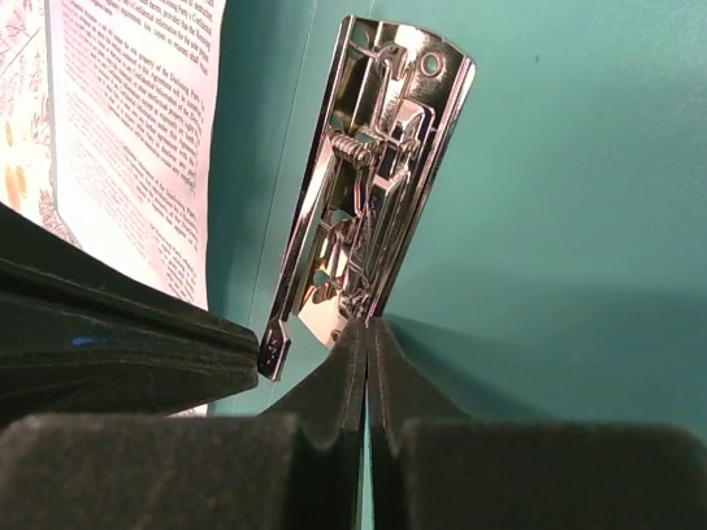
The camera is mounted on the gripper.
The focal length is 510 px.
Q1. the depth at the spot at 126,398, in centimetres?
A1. 13.2

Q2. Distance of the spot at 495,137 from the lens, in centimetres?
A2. 11.1

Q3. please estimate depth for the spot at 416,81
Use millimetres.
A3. 120

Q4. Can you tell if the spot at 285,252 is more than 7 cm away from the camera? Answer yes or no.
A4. Yes

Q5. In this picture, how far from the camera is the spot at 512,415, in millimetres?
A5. 123

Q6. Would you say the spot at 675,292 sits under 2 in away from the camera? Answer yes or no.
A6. No

